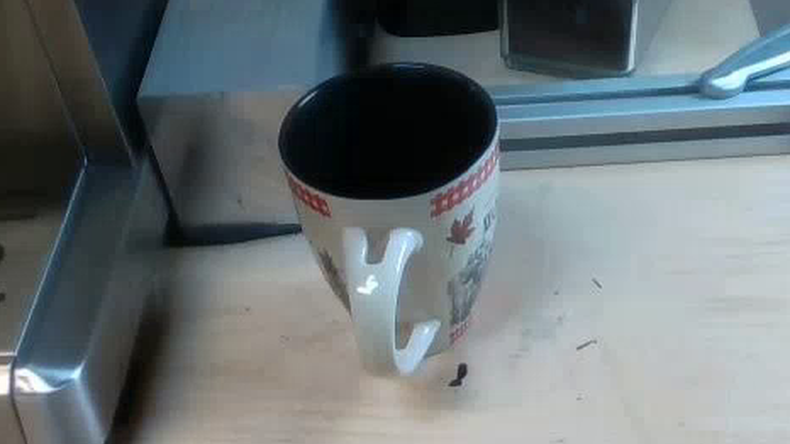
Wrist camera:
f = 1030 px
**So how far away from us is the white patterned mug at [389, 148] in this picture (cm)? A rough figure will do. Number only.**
43

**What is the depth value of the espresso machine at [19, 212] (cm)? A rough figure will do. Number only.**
45

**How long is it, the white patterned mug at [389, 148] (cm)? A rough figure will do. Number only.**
12

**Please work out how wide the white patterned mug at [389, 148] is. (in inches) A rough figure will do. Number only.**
3

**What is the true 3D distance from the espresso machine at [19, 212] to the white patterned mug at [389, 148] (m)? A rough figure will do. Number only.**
0.16

